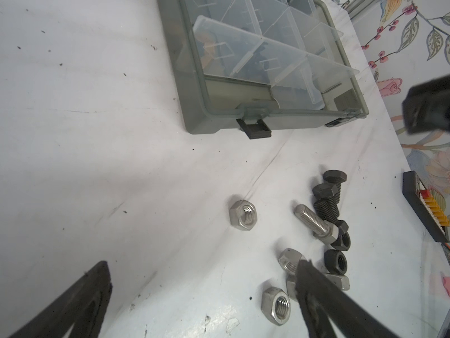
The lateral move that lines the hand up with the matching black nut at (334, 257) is 154 millimetres right.
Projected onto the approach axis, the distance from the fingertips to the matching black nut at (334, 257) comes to 88 millimetres.
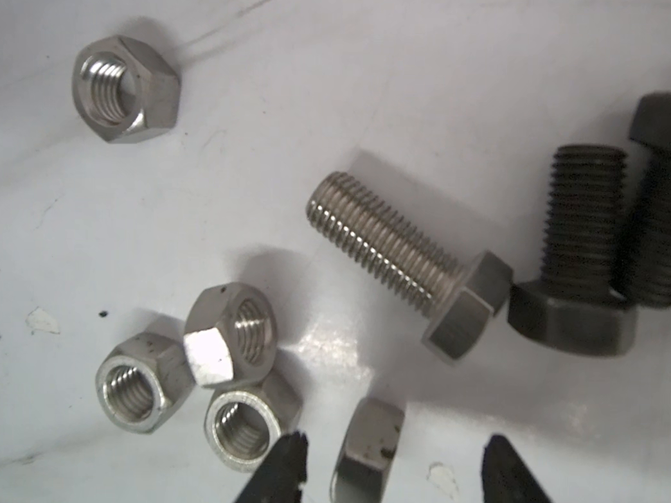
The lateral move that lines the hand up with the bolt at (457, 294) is 15 millimetres right.
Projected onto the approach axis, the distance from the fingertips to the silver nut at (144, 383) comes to 35 millimetres.
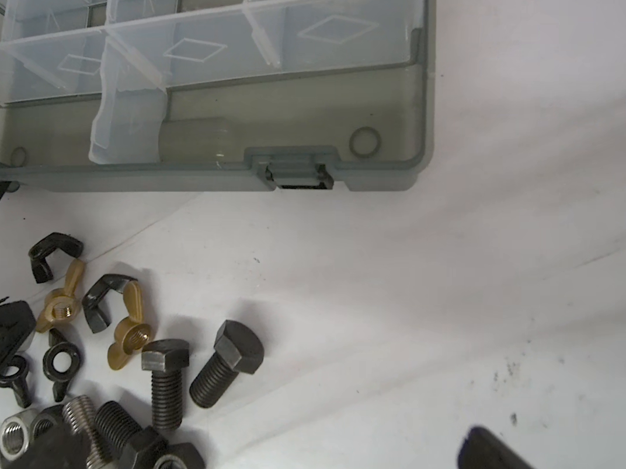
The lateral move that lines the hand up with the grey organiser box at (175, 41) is 41 millimetres left.
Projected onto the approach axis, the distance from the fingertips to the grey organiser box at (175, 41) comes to 150 millimetres.
